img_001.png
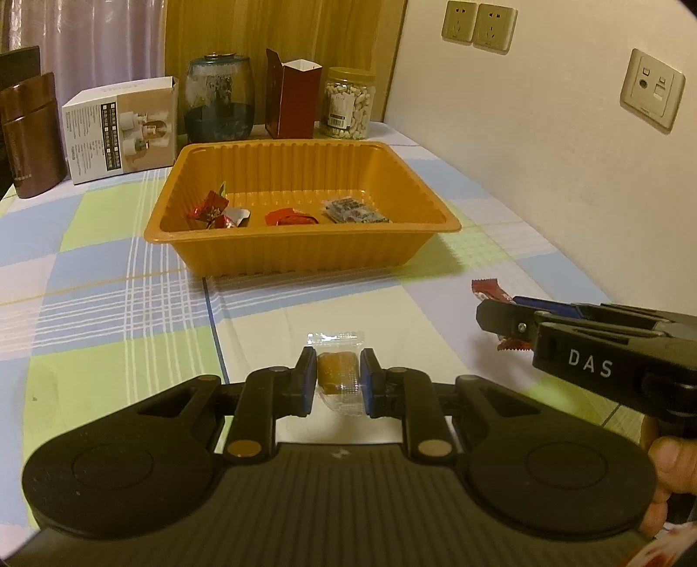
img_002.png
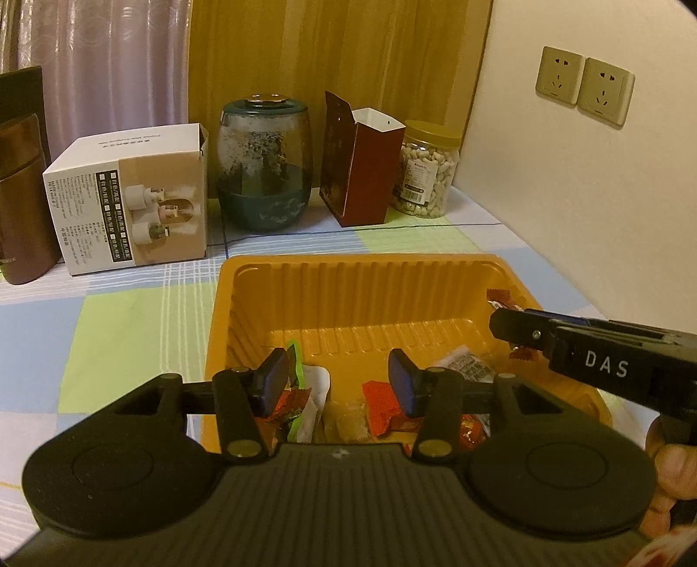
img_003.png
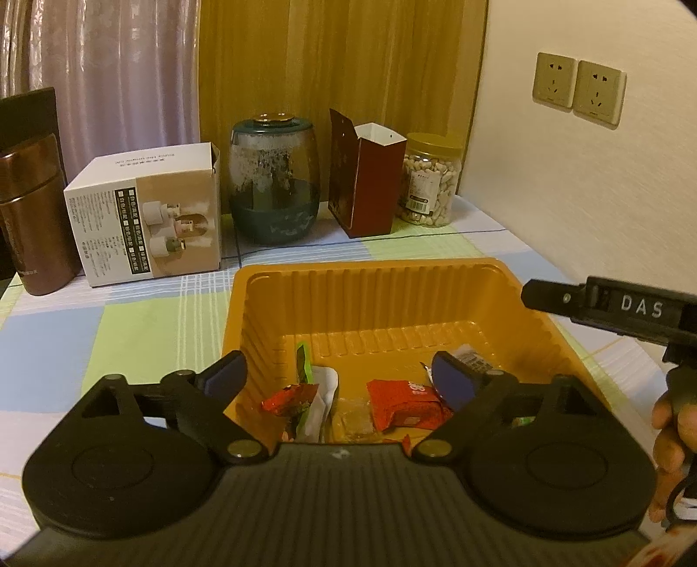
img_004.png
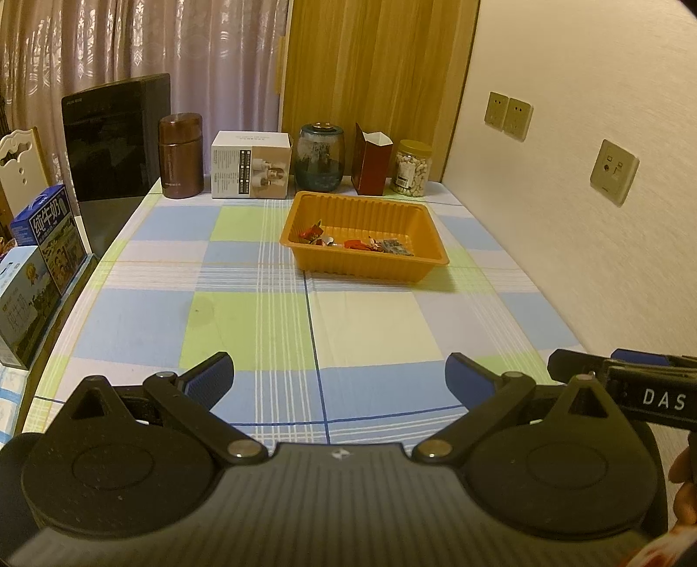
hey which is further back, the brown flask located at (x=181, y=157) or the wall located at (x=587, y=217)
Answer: the brown flask
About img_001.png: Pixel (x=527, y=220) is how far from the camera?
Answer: 47.1 centimeters
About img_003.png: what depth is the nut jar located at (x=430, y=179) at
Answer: 47.8 centimeters
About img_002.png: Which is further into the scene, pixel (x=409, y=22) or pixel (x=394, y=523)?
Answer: pixel (x=409, y=22)
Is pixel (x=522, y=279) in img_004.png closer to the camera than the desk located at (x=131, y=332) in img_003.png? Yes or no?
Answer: no
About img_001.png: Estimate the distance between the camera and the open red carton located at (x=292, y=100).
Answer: 50.2 centimeters
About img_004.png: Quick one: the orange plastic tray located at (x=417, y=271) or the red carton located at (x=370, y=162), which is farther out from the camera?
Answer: the red carton
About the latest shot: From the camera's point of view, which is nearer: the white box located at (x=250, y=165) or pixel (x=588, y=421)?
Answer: pixel (x=588, y=421)
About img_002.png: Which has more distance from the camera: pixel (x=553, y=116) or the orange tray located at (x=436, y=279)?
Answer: pixel (x=553, y=116)
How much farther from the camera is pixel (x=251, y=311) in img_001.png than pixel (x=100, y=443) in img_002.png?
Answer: 21.7 centimeters
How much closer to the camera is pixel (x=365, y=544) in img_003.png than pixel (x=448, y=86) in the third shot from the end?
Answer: 46.8 centimeters
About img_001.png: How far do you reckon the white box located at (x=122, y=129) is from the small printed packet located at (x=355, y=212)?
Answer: 37.8 centimeters
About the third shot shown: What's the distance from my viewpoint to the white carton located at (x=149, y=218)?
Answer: 31.8 centimeters
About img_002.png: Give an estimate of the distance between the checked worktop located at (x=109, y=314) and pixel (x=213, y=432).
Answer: 21.5 centimeters
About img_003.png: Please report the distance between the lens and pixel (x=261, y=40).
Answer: 37.6 centimeters
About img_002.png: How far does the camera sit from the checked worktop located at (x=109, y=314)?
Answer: 27.1 centimeters
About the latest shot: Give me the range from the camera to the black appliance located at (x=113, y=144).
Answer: 77.3 centimeters
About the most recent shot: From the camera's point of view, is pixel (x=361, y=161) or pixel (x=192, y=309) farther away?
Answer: pixel (x=361, y=161)
